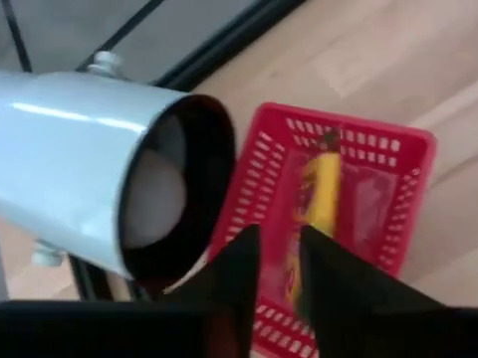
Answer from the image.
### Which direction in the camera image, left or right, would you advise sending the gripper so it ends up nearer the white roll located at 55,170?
Left

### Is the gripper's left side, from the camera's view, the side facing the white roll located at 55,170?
Yes

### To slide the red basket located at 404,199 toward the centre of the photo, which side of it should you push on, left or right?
Right

